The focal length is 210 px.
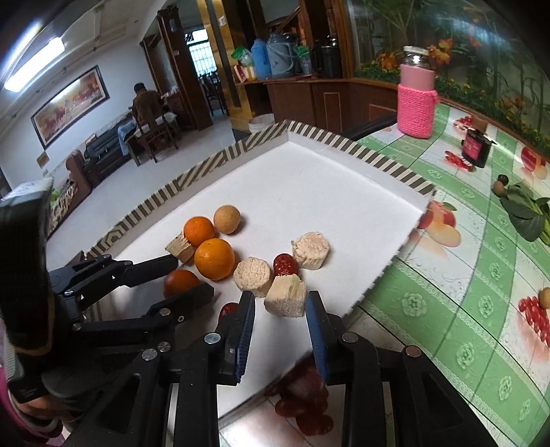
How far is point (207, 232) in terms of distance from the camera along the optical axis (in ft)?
0.62

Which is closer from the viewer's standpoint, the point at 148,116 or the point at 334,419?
the point at 334,419

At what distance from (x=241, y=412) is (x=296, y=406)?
38 mm

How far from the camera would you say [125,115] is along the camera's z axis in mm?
2907

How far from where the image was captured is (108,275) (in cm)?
12.2

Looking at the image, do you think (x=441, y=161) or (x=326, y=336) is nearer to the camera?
(x=326, y=336)

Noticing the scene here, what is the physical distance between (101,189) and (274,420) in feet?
13.22

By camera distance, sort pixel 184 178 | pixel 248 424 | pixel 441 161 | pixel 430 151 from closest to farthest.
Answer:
pixel 248 424 → pixel 184 178 → pixel 441 161 → pixel 430 151

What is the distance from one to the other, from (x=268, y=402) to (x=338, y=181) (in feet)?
0.74

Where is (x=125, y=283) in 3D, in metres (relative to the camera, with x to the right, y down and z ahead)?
(-0.122, 0.031, 0.137)

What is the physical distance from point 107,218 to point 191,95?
7.490 ft

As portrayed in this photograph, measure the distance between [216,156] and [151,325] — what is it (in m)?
0.20

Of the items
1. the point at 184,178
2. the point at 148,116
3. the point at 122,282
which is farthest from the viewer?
the point at 148,116

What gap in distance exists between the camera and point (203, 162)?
0.751 feet

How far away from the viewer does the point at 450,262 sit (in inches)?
5.90

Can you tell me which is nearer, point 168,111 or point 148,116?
point 148,116

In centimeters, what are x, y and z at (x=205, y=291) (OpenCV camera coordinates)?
(-5.3, 3.5, 14.9)

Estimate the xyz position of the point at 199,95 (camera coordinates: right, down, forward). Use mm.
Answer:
(-1268, -2441, 2669)

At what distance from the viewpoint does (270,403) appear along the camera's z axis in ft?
0.37

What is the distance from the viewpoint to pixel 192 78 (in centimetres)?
240.6

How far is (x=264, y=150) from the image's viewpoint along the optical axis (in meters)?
0.28

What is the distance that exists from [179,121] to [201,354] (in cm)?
411.5

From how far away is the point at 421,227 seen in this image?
0.18 metres
